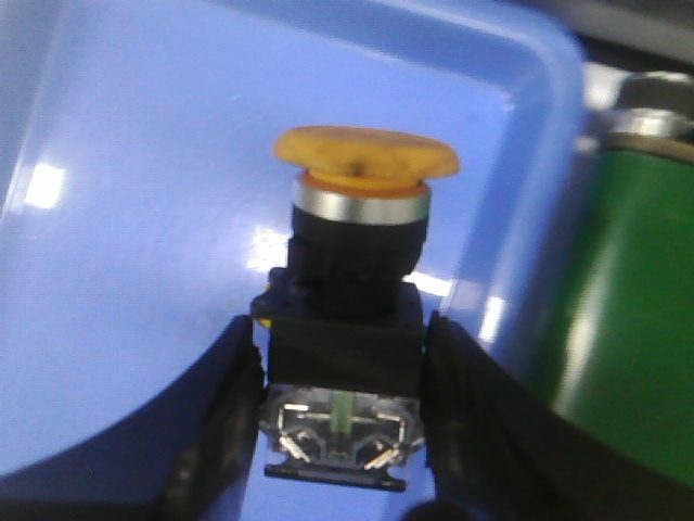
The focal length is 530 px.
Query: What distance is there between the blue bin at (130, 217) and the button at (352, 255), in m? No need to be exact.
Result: Roughly 0.16 meters in a straight line.
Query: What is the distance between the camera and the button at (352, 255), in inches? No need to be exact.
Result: Approximately 4 inches.
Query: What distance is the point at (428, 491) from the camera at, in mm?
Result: Approximately 194 millimeters.
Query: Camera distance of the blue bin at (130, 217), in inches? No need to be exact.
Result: 9 inches from the camera.
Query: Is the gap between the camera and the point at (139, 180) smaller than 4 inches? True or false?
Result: False.
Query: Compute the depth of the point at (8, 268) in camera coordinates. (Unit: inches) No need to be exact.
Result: About 9 inches.
